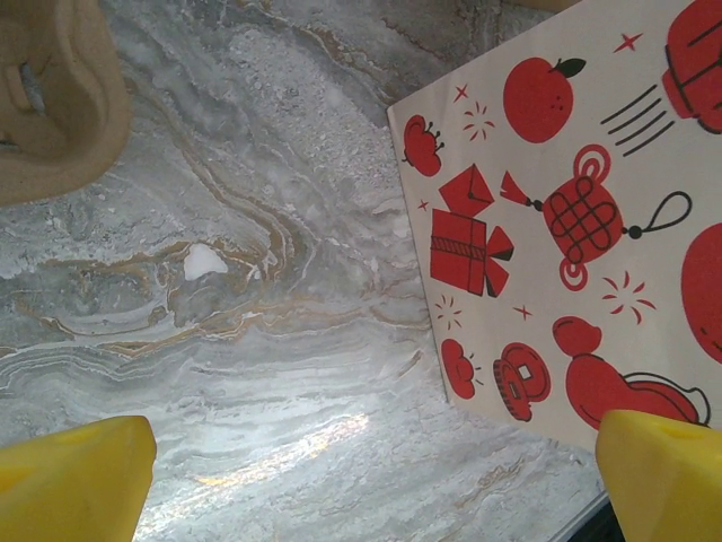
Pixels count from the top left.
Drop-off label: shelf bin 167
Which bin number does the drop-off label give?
The drop-off label gives bin number 167.
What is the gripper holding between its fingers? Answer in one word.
Nothing
Quick one: depth of the spot at pixel (x=334, y=313)?
26.7 cm.
Which is farther away in this picture, the spot at pixel (x=653, y=297) or the tabletop at (x=227, y=283)?
The tabletop at (x=227, y=283).
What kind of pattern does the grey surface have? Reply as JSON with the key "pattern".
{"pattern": "swirled marble veins"}
Find the distance between the spot at pixel (x=234, y=349) and the tabletop at (x=227, y=283).
3.5 cm.
How far into the scene is the spot at pixel (x=234, y=349), counting from the camera?
23.5 cm.
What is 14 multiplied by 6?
14 multiplied by 6 is 84.
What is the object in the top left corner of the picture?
A brown molded pulp tray
